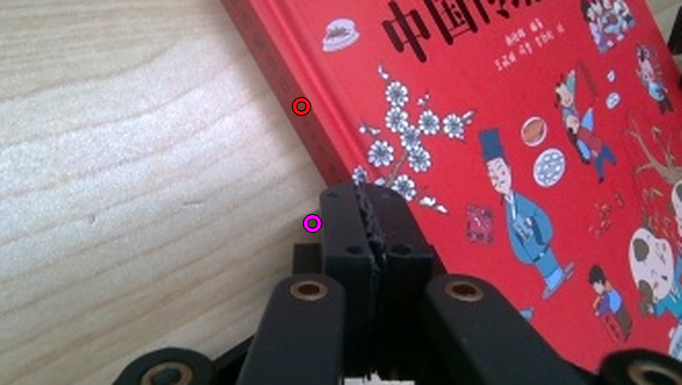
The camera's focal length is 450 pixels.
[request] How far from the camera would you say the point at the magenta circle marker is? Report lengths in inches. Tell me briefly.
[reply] 4.3 in, roughly.
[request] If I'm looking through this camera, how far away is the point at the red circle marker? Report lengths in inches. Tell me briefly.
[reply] It's roughly 3.8 in from the lens.
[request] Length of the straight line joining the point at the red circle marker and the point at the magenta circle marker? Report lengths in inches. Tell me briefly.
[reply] Roughly 1.1 in in a straight line.
